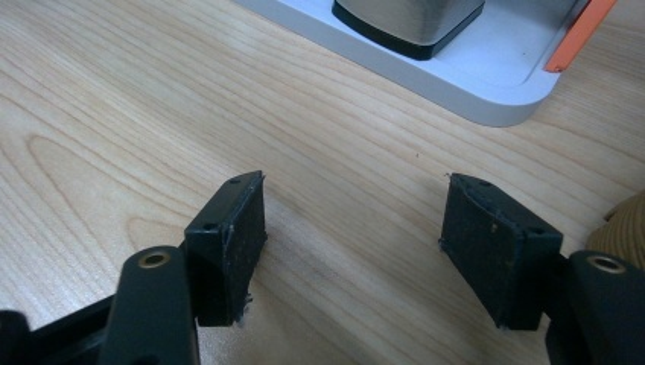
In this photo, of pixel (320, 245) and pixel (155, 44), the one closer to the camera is pixel (320, 245).
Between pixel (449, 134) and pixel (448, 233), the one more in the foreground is pixel (448, 233).
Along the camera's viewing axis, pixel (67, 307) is 9cm out.
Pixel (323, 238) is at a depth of 11cm.
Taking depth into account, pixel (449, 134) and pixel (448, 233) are 5cm apart.
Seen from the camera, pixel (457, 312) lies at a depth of 10cm.
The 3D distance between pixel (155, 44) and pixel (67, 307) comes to 12cm.
